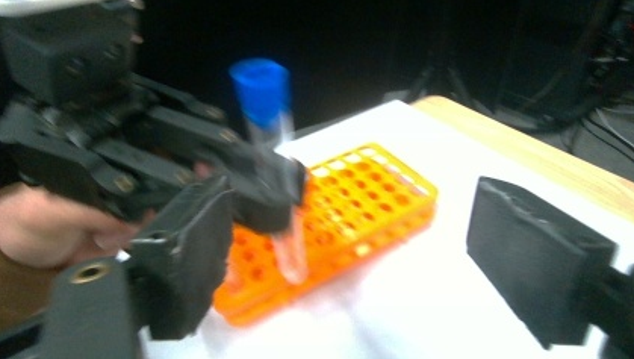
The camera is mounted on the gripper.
How far back from the lens is the surface at [441, 218]? Tell me briefly. -> Depth: 37.2 cm.
Is the surface at [360, 224] less than 20 cm from the camera? -> nope
Is the surface at [553, 59] more distant from the camera than 56 cm? -> yep
At what distance from the camera does the surface at [566, 112] appear? Answer in a sentence. -> That's 140.0 cm.
Which is further off, the surface at [245, 203] or the surface at [206, 67]? Tell me briefly. -> The surface at [206, 67], I'd say.
How far is the surface at [427, 87] from where the picture was taken? Tell me briefly. -> About 153.7 cm.
Based on this photo, what's the distance between the surface at [206, 67] and the surface at [360, 224]? Tell me briefly. -> 82.4 cm or so.
Judging from the image, how far is the surface at [441, 218] from the surface at [245, 203]? Tell me briefly. -> Looks like 29.3 cm.
